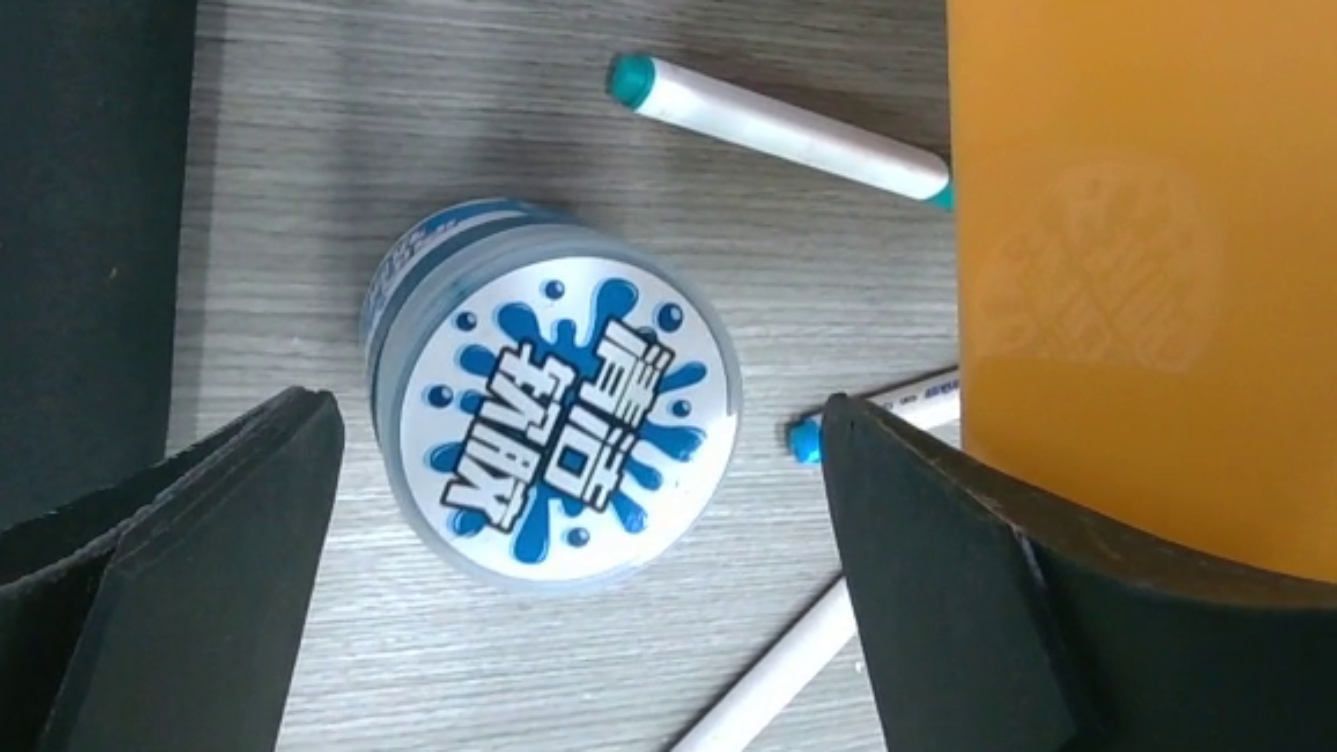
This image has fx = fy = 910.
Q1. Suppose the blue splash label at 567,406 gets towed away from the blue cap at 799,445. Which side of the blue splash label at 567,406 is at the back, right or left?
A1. Right.

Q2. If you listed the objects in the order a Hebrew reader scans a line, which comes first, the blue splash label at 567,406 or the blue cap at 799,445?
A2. The blue cap.

